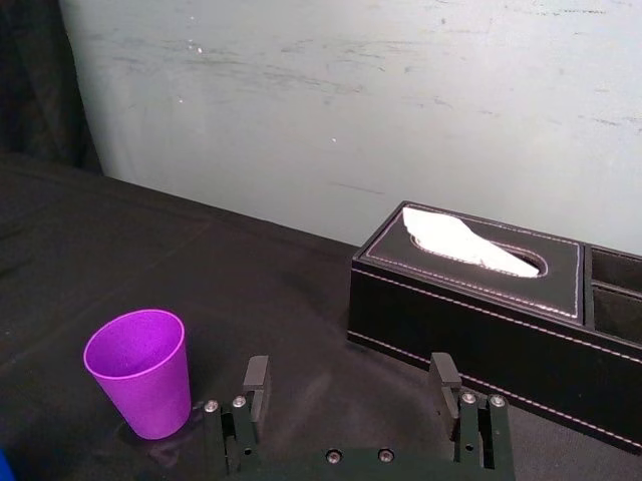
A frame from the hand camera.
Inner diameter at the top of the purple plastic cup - 6.1cm
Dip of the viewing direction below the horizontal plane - 32°
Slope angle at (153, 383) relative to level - 82°
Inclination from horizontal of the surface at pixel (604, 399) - 90°
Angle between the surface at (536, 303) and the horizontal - 1°
